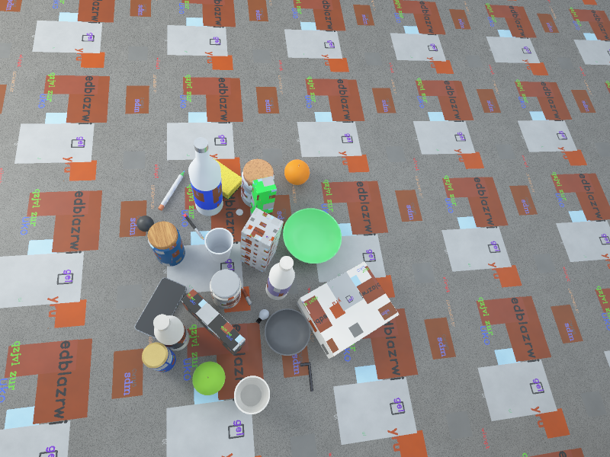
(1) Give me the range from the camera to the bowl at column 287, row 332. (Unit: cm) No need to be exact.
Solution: About 106cm
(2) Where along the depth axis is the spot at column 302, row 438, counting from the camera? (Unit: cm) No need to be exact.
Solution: About 97cm
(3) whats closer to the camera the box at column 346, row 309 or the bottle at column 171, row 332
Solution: The bottle
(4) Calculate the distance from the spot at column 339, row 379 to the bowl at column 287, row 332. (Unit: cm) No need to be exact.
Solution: About 17cm
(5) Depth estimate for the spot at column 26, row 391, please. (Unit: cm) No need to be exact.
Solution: About 92cm
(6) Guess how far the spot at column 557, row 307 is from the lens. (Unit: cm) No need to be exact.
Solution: About 121cm
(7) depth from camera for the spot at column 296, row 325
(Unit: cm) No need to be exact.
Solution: About 106cm
